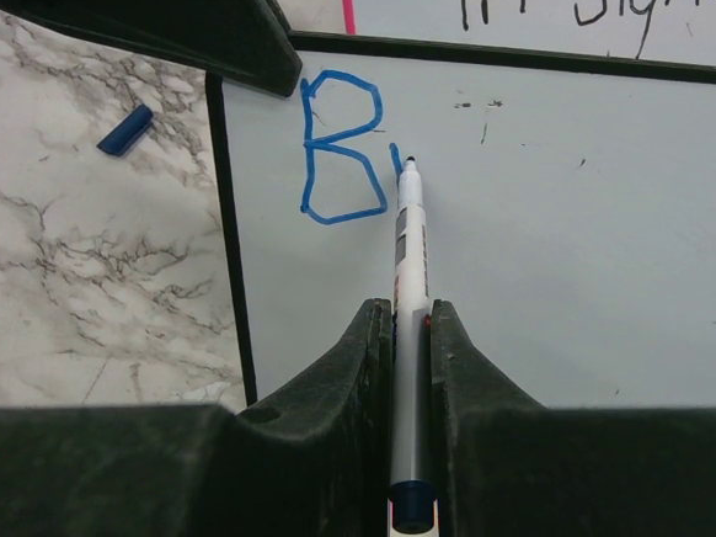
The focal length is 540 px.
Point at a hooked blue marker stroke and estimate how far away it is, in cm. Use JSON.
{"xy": [316, 143], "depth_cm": 19.9}
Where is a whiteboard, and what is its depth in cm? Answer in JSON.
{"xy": [671, 216], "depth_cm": 22.2}
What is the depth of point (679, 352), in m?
0.265
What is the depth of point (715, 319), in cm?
25.4
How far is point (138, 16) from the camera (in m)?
0.160
